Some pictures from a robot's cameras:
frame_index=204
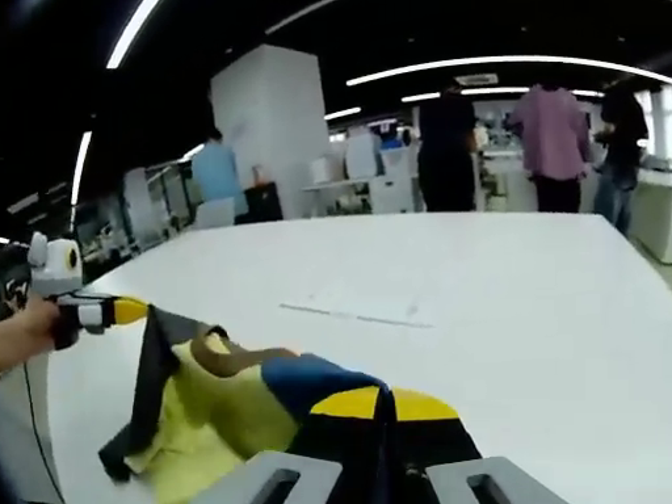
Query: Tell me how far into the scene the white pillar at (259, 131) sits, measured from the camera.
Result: Roughly 2.76 m.
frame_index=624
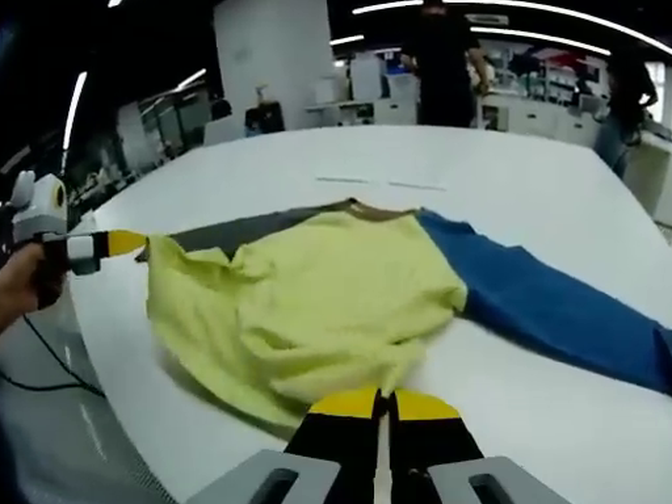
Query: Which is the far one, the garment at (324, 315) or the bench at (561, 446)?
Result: The garment.
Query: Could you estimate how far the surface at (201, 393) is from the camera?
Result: Roughly 0.22 m.
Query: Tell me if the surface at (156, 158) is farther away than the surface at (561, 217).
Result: Yes.
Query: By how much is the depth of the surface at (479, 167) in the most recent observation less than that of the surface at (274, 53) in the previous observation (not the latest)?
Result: 2.02 m.
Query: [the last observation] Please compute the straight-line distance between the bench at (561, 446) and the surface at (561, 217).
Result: Roughly 0.36 m.
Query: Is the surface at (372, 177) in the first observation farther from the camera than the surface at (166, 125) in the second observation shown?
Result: No.
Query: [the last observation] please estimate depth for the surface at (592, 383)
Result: Roughly 0.13 m.
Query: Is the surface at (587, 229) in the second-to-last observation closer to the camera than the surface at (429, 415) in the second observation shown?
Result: No.
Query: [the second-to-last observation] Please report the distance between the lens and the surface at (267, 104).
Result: Roughly 2.61 m.
